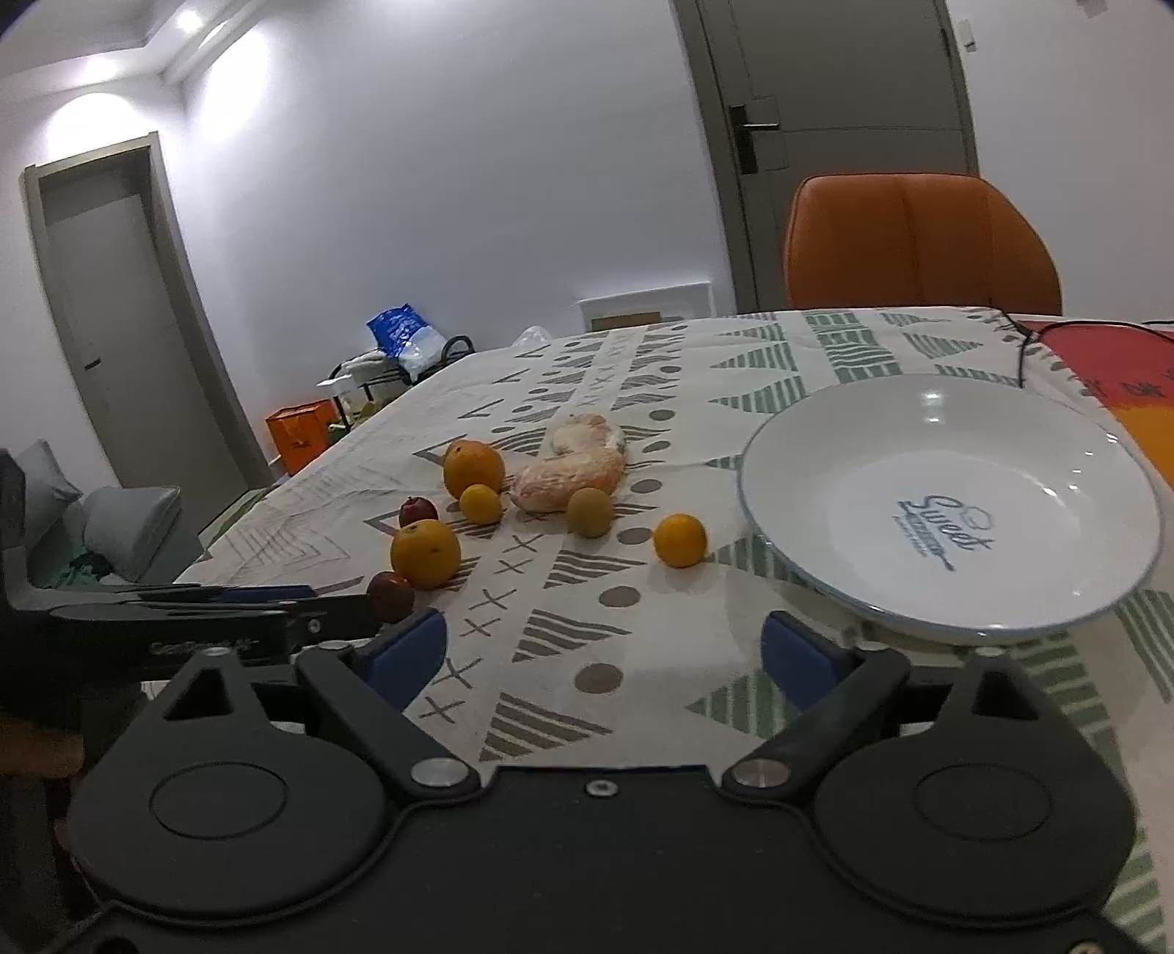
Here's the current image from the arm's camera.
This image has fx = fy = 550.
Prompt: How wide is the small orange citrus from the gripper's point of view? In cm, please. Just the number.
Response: 2.6

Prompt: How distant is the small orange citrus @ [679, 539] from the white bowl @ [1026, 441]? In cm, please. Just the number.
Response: 19.9

